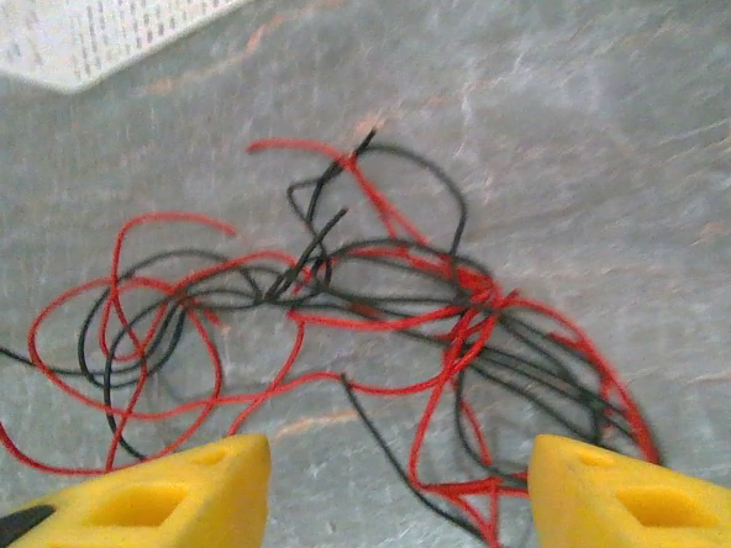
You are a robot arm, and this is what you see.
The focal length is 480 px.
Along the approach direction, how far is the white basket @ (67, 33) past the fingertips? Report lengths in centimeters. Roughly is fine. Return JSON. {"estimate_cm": 27}
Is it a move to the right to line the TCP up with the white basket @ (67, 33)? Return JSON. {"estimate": false}
